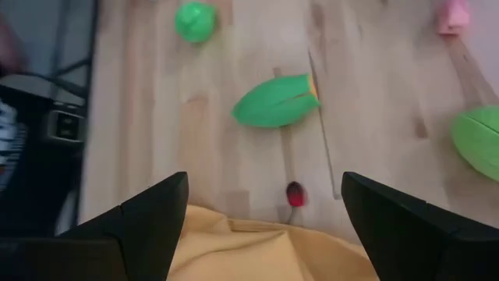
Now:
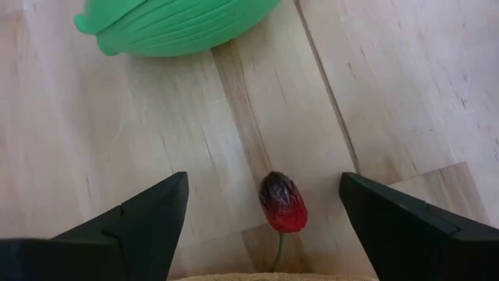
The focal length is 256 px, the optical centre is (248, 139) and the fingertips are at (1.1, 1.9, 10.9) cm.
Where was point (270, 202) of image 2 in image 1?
[289, 193]
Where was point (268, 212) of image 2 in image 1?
[288, 197]
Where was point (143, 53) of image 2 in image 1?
[253, 126]
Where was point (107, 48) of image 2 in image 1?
[239, 121]
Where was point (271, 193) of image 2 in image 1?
[290, 189]
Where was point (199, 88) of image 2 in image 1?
[271, 142]
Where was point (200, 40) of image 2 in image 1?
[275, 121]
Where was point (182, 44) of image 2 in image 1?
[268, 122]
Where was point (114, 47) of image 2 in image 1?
[242, 122]
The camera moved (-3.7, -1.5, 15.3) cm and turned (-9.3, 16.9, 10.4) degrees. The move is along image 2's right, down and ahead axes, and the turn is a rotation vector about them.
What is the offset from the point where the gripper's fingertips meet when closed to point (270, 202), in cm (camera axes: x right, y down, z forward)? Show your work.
Same point in image 1: (289, 193)
Lens distortion: small
With the camera's turn undone = (289, 193) rotated by (9.3, -16.9, -10.4) degrees = (218, 149)
Shift in y = 149 - 202 = -53 px
Pixels from centre = 149 - 139 = 10 px
Depth = (focal length * move down - pixels from centre * move ahead) / shift = (256 * (-1.5) - 10 * 15.3) / (-53) = (-384 - 153) / (-53) = -537 / (-53) = 10.1 cm
Right of the camera = (x - centre x) * depth / focal length = (270 - 248) * 10.1 / 256 = 0.9 cm
Down from the camera = (y - centre y) * depth / focal length = (202 - 139) * 10.1 / 256 = 2.5 cm
From the fingertips = (right, down, depth) - fingertips = (0.9, 2.5, 10.1) - (1.1, 1.9, 10.9) = (-0.2, 0.6, -0.8) cm
Would closing now pinch that exact spot? yes
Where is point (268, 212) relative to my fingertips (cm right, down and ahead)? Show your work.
Same point in image 1: (288, 197)
Lens distortion: small
With the camera's turn undone = (288, 197) rotated by (9.3, -16.9, -10.4) degrees = (218, 153)
Shift in y = 153 - 212 = -59 px
Pixels from centre = 153 - 139 = 14 px
Depth = (focal length * move down - pixels from centre * move ahead) / shift = (256 * (-1.5) - 14 * 15.3) / (-59) = (-384 - 214.2) / (-59) = -598.2 / (-59) = 10.1 cm
Right of the camera = (x - centre x) * depth / focal length = (268 - 248) * 10.1 / 256 = 0.8 cm
Down from the camera = (y - centre y) * depth / focal length = (212 - 139) * 10.1 / 256 = 2.9 cm
From the fingertips = (right, down, depth) - fingertips = (0.8, 2.9, 10.1) - (1.1, 1.9, 10.9) = (-0.3, 1.0, -0.8) cm
Would closing now pinch that exact spot? yes
